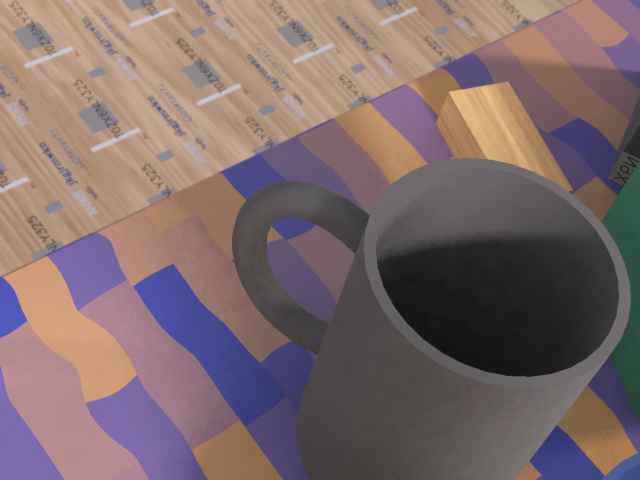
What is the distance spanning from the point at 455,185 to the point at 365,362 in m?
0.06

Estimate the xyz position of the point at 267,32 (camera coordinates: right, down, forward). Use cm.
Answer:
(-7.5, -29.6, 172.5)

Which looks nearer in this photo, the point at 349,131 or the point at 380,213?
the point at 380,213

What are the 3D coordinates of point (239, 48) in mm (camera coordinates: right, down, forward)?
(-113, -269, 1696)

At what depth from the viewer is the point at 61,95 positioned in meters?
1.58

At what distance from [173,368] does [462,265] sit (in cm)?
9.4

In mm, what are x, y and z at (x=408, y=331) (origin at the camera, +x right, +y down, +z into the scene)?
(20, 21, 279)

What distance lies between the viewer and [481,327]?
36.5 cm

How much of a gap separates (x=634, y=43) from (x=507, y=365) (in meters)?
0.19

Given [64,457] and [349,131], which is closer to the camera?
[64,457]

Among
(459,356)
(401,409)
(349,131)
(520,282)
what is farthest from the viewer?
(349,131)

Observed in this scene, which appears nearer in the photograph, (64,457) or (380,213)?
(380,213)

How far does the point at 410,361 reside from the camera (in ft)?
0.92

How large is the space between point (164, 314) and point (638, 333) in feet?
0.49

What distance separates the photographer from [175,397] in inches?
14.29

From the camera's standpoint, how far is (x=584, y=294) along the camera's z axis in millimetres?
318

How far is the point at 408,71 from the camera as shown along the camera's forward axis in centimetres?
173.4

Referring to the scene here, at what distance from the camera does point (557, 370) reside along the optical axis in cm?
33.4

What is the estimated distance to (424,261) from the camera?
347 mm

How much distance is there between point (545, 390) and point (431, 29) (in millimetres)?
1559

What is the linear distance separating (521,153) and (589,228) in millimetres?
118

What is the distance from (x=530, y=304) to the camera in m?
0.34

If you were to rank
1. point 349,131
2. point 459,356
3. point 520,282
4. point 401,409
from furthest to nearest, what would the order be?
1. point 349,131
2. point 459,356
3. point 520,282
4. point 401,409
